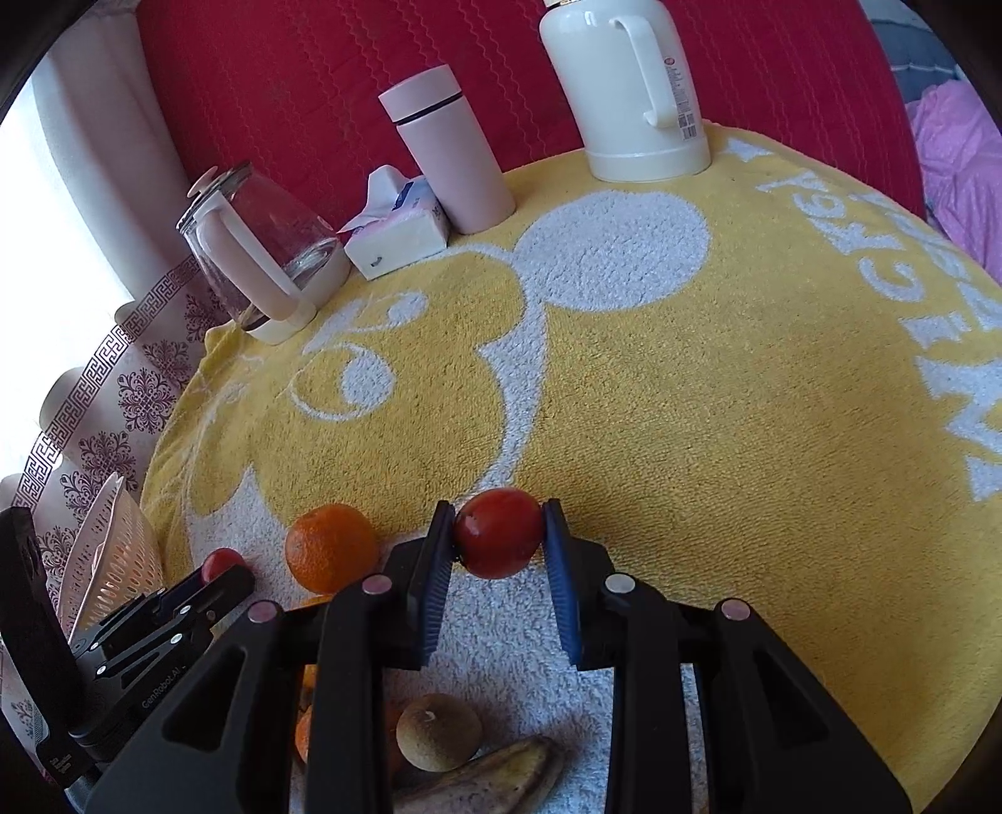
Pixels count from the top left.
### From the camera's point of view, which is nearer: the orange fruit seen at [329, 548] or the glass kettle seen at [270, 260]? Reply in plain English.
It looks like the orange fruit is nearer.

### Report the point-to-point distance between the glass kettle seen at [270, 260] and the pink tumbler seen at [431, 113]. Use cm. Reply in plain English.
About 19.0 centimeters.

